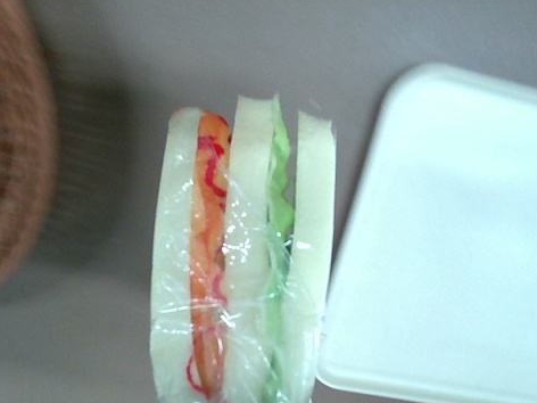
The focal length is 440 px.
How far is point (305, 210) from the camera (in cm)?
11.5
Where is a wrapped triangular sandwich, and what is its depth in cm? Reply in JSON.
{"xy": [240, 318], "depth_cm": 10.3}
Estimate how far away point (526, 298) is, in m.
0.360
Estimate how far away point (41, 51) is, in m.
0.277
